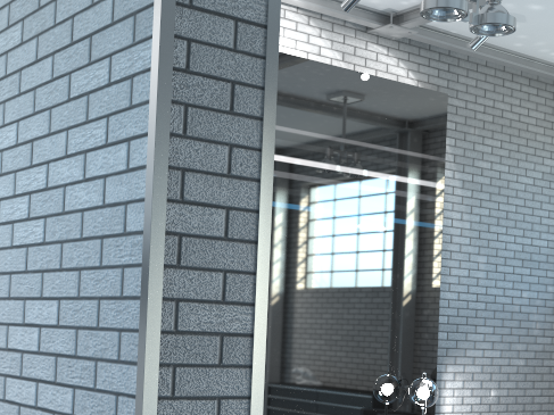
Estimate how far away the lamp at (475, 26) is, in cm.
791.4
